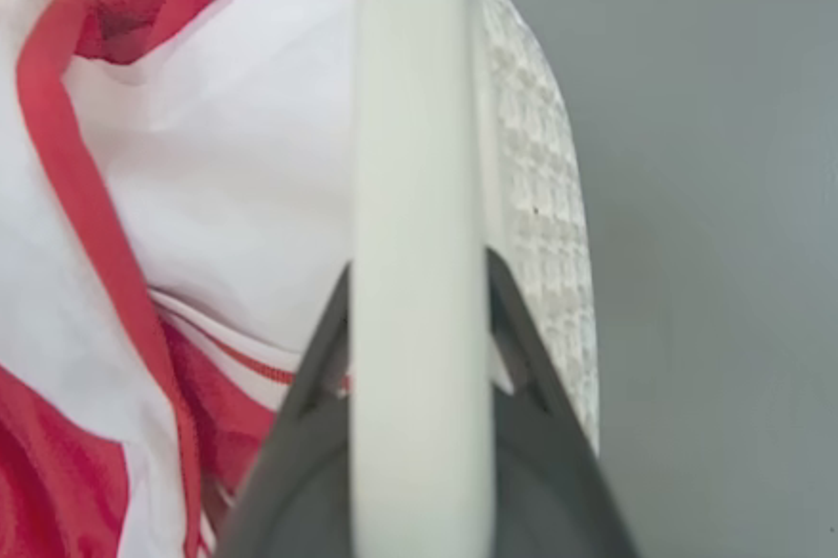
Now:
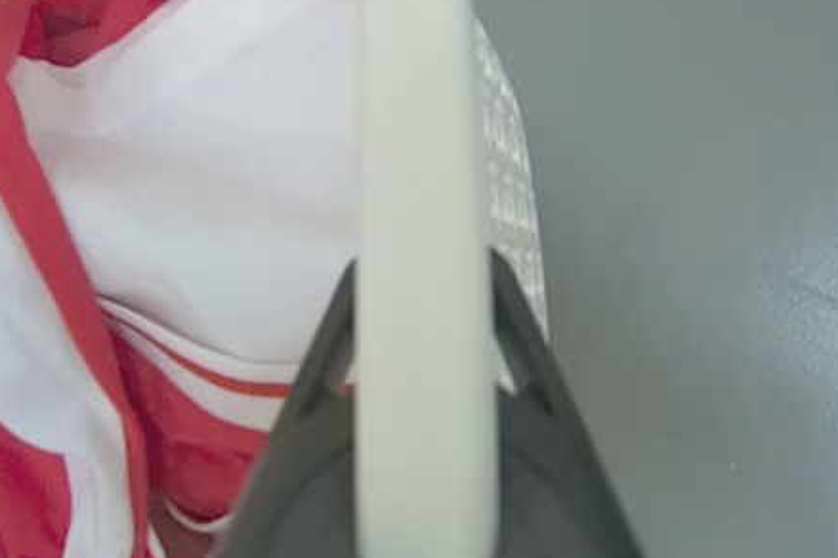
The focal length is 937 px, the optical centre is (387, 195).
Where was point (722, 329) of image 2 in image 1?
[779, 322]
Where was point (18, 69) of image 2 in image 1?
[73, 69]
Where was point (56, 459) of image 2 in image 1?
[113, 446]
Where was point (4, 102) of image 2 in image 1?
[59, 101]
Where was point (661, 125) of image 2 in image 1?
[715, 113]
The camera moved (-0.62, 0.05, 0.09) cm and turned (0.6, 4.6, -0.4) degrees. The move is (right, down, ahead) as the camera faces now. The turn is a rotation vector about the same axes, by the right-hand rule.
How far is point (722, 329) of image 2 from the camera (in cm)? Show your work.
Match in image 1: (779, 322)
Lens distortion: small
Corrected for the turn = (779, 322) rotated by (-0.6, -4.6, 0.4) degrees = (693, 331)
Disparity in x = 693 − 722 = -29 px
Pixels from centre = 693 − 387 = 306 px
Depth = (focal length × move right − pixels from centre × move ahead) ÷ disparity = (937 × (-0.62) − 306 × 0.09) ÷ (-29) = (-580.94 − 27.54) ÷ (-29) = -608.48 ÷ (-29) = 21.0 cm
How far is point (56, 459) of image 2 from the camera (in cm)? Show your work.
Match in image 1: (113, 446)
Lens distortion: small
Corrected for the turn = (113, 446) rotated by (-0.6, -4.6, 0.4) degrees = (26, 461)
Disparity in x = 26 − 56 = -30 px
Pixels from centre = 26 − 387 = -361 px
Depth = (focal length × move right − pixels from centre × move ahead) ÷ disparity = (937 × (-0.62) − (-361) × 0.09) ÷ (-30) = (-580.94 − (-32.49)) ÷ (-30) = -548.45 ÷ (-30) = 18.3 cm
